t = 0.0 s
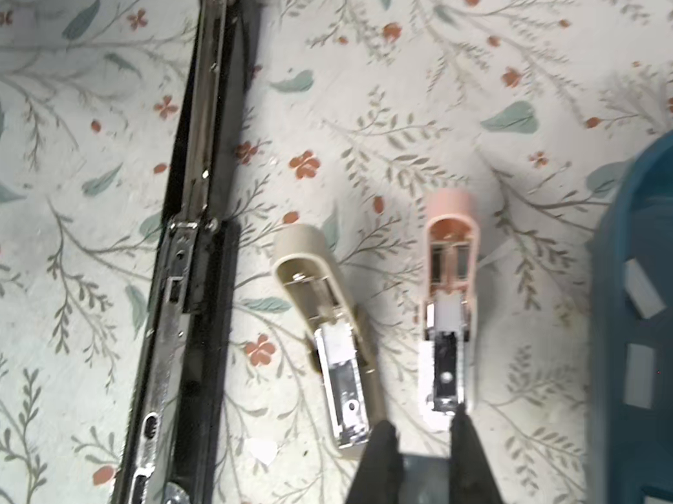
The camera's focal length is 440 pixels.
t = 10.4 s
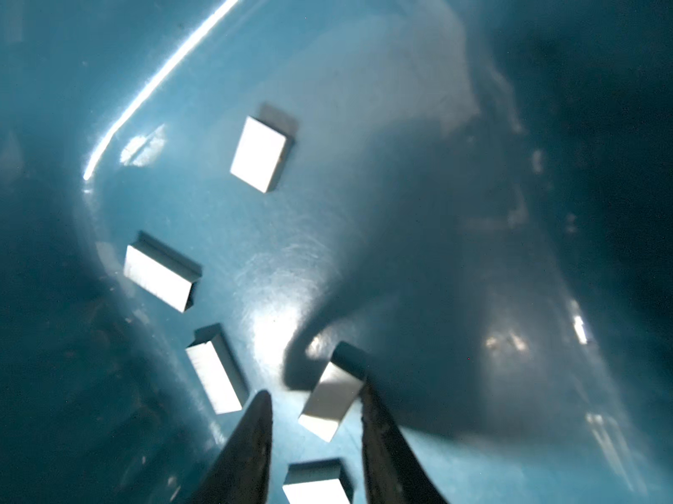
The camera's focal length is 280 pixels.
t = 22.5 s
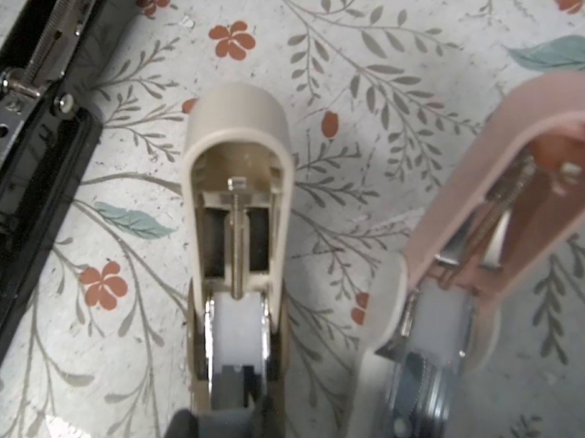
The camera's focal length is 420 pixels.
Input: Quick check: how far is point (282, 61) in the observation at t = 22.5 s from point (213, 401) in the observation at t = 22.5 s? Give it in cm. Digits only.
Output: 11.1
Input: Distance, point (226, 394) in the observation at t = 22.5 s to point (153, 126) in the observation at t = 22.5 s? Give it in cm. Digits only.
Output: 8.8
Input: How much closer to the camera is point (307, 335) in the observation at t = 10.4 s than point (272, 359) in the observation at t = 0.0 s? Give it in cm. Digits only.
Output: 15.2
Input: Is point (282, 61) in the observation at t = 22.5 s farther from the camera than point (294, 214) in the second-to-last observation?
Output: yes
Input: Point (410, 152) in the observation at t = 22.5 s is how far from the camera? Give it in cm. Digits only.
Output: 15.5
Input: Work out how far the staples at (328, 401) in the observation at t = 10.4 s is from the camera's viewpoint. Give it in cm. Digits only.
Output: 9.5
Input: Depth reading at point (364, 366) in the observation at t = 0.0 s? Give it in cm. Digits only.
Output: 21.8
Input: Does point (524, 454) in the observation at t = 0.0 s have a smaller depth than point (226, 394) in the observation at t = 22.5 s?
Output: no
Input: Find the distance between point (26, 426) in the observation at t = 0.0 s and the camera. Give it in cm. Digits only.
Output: 27.0
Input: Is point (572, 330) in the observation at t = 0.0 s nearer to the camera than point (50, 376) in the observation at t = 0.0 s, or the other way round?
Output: point (572, 330) in the observation at t = 0.0 s
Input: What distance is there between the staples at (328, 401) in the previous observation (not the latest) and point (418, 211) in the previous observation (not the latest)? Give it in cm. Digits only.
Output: 6.4
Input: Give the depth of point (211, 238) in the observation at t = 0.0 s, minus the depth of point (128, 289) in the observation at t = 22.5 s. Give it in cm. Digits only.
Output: 10.9
